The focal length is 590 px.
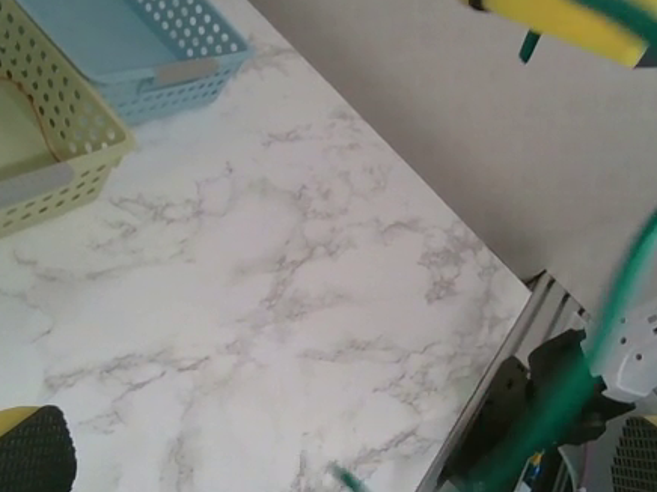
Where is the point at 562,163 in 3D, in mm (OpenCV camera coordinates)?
(311, -110, 777)

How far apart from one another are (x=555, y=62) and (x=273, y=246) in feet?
1.416

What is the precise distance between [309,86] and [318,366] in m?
0.423

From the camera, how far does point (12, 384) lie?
39.3cm

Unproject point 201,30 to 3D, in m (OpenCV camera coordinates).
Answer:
(-0.140, -0.237, 0.654)

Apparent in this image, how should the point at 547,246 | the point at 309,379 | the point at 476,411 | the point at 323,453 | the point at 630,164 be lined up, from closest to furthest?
the point at 323,453 → the point at 309,379 → the point at 476,411 → the point at 630,164 → the point at 547,246

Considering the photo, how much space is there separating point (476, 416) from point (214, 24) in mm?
501

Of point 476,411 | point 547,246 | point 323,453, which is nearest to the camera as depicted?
point 323,453

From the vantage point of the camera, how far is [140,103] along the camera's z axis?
0.555 meters

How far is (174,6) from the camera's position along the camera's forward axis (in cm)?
66.2

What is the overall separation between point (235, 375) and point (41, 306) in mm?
158

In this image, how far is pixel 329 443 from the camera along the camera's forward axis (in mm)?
493

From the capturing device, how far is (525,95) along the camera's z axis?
0.768 metres

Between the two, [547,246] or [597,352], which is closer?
[597,352]

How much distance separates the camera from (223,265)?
0.547 metres

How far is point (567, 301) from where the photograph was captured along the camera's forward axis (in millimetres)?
832

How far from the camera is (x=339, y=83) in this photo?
906 mm

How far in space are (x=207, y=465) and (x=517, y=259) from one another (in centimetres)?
59.0

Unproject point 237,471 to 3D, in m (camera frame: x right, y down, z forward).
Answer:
(-0.068, 0.170, 0.437)

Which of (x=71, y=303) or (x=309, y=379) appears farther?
(x=309, y=379)

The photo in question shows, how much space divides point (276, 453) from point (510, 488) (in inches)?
9.53

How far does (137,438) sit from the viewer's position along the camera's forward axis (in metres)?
0.414

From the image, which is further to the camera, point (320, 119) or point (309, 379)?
point (320, 119)
